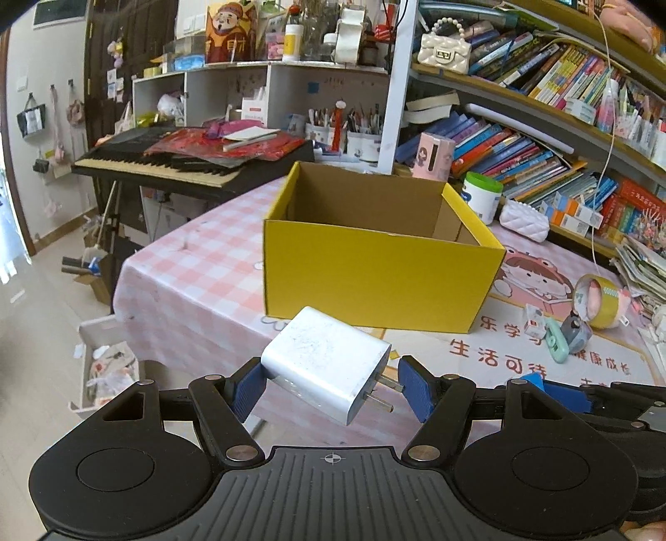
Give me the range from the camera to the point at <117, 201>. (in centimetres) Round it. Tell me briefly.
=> The camera is 109 cm from the point at <117, 201>.
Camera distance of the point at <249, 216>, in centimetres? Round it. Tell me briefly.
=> Somewhere near 53 cm.
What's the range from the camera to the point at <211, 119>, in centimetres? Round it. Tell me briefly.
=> I'd say 108 cm.
